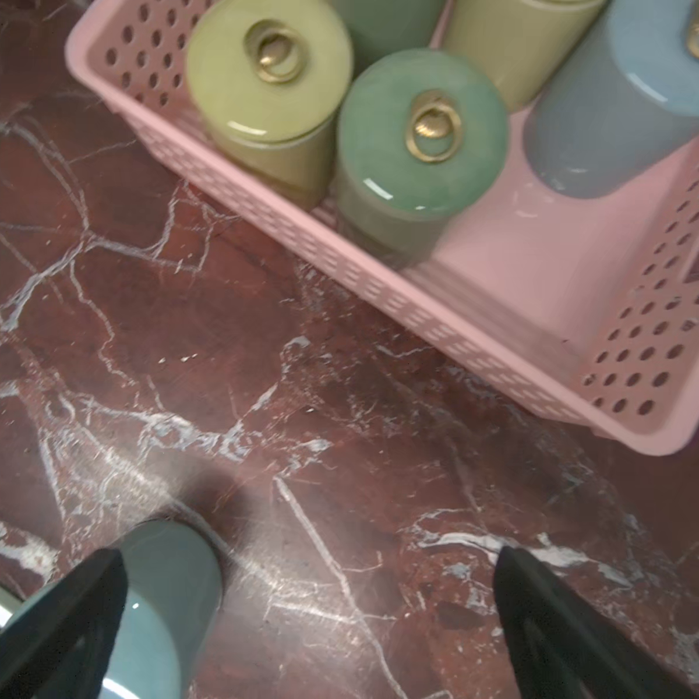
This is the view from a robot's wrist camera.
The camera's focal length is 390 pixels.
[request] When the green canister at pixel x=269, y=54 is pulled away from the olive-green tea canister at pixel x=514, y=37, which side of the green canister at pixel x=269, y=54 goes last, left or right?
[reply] right
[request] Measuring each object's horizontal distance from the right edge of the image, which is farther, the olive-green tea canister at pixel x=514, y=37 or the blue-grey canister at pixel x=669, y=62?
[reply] the olive-green tea canister
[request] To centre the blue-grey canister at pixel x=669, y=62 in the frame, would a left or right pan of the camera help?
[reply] right
